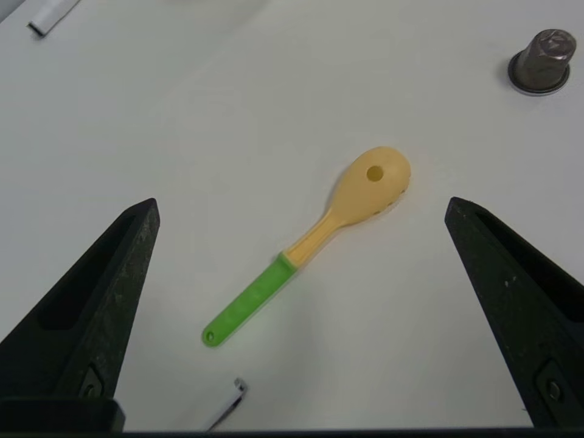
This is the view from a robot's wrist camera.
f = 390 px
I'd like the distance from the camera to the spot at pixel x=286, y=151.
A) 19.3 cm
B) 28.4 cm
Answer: B) 28.4 cm
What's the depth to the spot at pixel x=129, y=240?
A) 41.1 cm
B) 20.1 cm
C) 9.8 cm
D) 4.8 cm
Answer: C) 9.8 cm
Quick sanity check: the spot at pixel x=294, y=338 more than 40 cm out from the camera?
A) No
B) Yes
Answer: A) No
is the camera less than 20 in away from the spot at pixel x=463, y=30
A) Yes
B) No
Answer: A) Yes
